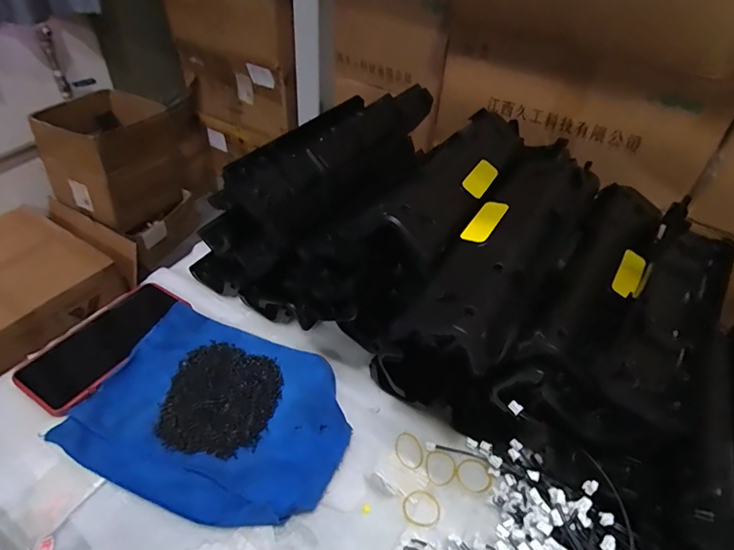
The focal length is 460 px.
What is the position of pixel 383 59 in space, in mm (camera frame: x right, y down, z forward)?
(45, -586, 1242)

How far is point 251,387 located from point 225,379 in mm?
27

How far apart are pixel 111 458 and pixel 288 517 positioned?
0.531 ft

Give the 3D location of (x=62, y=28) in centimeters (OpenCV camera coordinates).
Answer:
(-92.5, -74.8, 138.2)

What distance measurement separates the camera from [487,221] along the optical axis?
1.216 feet

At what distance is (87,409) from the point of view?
0.415 metres

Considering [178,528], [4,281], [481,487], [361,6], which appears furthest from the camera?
[4,281]

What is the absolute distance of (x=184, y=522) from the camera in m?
0.363

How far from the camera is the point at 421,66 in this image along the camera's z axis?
124.9 centimetres

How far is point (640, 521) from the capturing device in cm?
32.9

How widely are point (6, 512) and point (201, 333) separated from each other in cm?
21.1

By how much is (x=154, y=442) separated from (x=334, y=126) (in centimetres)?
37.0

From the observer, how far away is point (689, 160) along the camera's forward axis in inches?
33.57

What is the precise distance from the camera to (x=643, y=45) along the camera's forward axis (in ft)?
2.566

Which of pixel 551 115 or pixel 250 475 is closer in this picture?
pixel 250 475

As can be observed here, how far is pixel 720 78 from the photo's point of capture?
2.482 feet

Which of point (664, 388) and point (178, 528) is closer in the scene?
point (664, 388)

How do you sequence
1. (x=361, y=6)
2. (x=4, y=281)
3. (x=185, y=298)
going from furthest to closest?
(x=4, y=281), (x=361, y=6), (x=185, y=298)

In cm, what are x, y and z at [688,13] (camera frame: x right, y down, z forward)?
(51.2, -41.6, 72.9)

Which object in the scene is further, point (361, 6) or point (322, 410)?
point (361, 6)

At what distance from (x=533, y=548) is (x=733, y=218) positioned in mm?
860

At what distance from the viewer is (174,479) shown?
1.267 feet

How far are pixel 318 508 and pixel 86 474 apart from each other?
0.198 meters
